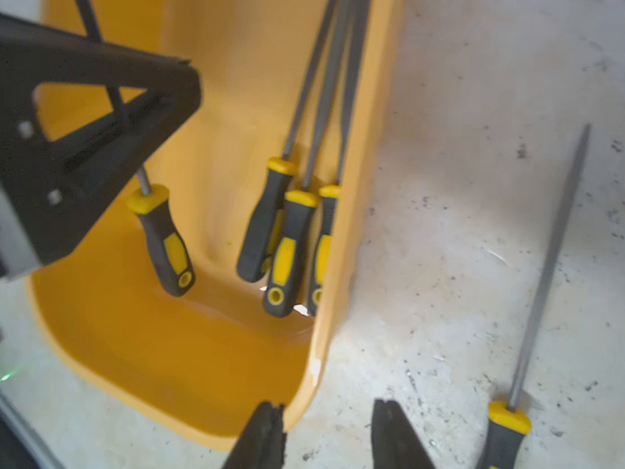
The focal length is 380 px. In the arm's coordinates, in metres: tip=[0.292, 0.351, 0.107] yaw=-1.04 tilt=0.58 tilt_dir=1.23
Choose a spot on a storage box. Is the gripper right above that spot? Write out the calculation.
Storage box: at (148, 360)
Going straight down, the gripper lands at: (408, 292)
Gap right in the picture ≈ -0.120 m
Gap up in the picture ≈ -0.035 m
Picture right, in the arm's axes = (cos(yaw), sin(yaw)) = (cos(-1.04), sin(-1.04)) = (0.506, -0.862)
Picture up, in the arm's axes = (-sin(yaw), cos(yaw)) = (0.862, 0.506)
Move = gap right · picture right + gap up · picture up = -0.120 · (0.506, -0.862) + (-0.035) · (0.862, 0.506) = (-0.091, 0.086) m
New position = tip + move = (0.292, 0.351) + (-0.091, 0.086) = (0.201, 0.437) m
Distance to move = √((-0.091)² + 0.086²) = 0.125 m
Lined up (within 0.02 m)? 0.125 ≥ 0.02, so no
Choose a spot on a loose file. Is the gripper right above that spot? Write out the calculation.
Loose file: at (548, 274)
Going straight down, the gripper lands at: (408, 292)
Gap right in the picture ≈ 0.059 m
Gap up in the picture ≈ 0.014 m
Picture right, in the arm's axes = (cos(yaw), sin(yaw)) = (cos(-1.04), sin(-1.04)) = (0.506, -0.862)
Picture up, in the arm's axes = (-sin(yaw), cos(yaw)) = (0.862, 0.506)
Move = gap right · picture right + gap up · picture up = 0.059 · (0.506, -0.862) + 0.014 · (0.862, 0.506) = (0.042, -0.044) m
New position = tip + move = (0.292, 0.351) + (0.042, -0.044) = (0.334, 0.307) m
Distance to move = √(0.042² + (-0.044)²) = 0.061 m
Lined up (within 0.02 m)? 0.061 ≥ 0.02, so no
